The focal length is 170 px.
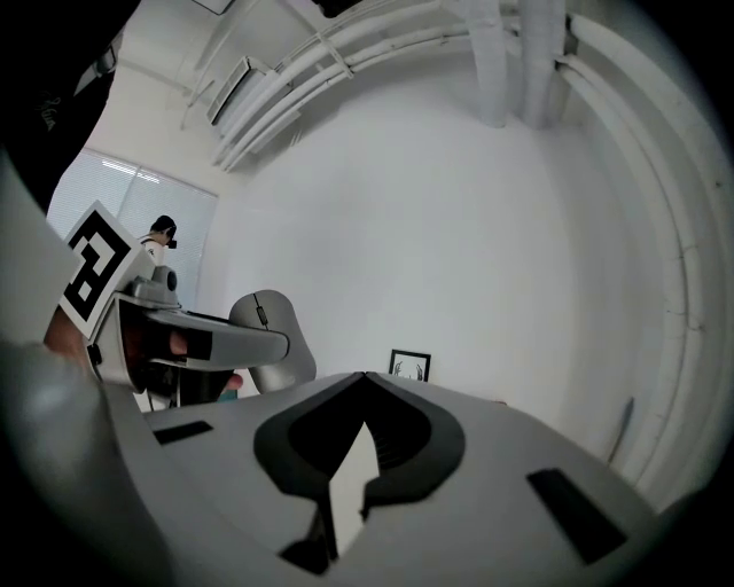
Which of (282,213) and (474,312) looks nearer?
(474,312)

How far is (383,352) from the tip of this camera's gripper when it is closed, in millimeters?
614

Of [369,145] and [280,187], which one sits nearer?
[369,145]

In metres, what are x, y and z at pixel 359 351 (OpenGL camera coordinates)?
(-0.048, -0.272, -0.733)

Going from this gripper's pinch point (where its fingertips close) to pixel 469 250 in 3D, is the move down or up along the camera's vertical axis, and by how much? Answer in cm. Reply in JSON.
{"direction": "up", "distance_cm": 19.4}

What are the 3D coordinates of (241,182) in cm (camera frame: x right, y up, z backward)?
(-172.1, 142.0, -178.3)

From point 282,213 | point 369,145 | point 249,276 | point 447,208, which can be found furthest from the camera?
point 249,276

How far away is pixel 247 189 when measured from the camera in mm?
1774

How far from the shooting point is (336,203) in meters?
0.920

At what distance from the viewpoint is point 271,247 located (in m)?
1.197

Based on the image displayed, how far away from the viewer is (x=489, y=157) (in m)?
0.554

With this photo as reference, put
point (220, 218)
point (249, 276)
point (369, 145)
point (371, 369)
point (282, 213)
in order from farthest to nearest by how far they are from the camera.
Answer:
point (220, 218) → point (249, 276) → point (282, 213) → point (369, 145) → point (371, 369)

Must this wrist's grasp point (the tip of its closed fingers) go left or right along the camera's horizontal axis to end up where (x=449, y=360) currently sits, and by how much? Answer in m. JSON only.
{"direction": "right", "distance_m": 0.286}

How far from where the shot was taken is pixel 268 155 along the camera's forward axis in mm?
1667

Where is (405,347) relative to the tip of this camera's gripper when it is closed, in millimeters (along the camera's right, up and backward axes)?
(141, -174, -536)

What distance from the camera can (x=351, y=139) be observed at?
0.961 metres

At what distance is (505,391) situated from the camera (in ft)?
1.480

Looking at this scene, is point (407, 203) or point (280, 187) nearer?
point (407, 203)

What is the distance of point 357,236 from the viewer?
32.21 inches

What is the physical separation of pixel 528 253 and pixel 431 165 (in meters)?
0.557

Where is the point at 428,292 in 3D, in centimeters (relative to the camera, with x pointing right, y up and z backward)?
(21.6, -1.4, -63.0)

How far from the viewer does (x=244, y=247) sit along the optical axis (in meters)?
1.463

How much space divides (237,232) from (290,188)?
995mm

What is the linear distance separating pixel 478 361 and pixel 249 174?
3.028 metres

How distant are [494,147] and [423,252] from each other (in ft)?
1.996

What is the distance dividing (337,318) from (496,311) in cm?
65.6

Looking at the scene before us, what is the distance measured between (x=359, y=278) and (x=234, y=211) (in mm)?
2138
